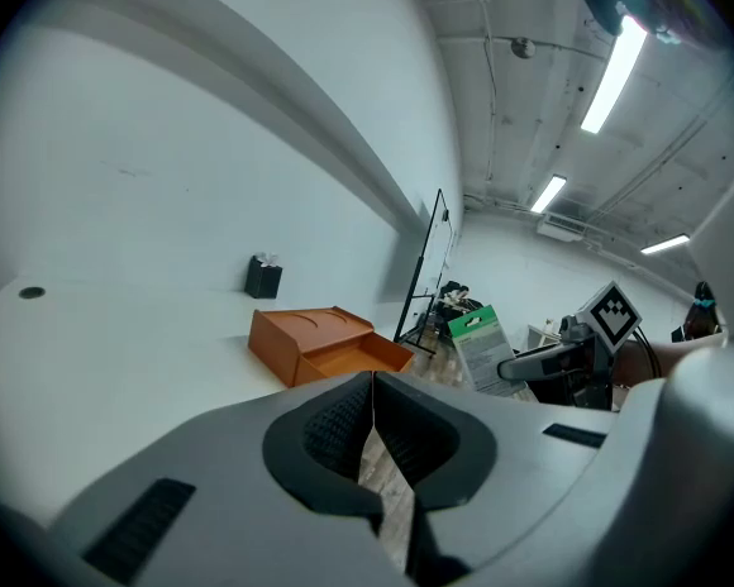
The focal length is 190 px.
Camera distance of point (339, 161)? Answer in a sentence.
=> The depth at point (339, 161) is 0.851 m.
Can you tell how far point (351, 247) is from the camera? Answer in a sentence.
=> Point (351, 247) is at a depth of 1.197 m.
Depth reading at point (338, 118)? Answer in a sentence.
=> The camera is separated from point (338, 118) by 0.585 m.
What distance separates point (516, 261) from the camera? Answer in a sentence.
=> The range from the camera to point (516, 261) is 4.358 m.
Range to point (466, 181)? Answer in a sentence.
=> The distance from the camera to point (466, 181) is 3.628 m.
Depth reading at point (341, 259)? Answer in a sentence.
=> The estimated depth of point (341, 259) from the camera is 1.155 m.
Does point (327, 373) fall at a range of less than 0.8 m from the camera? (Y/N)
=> Y
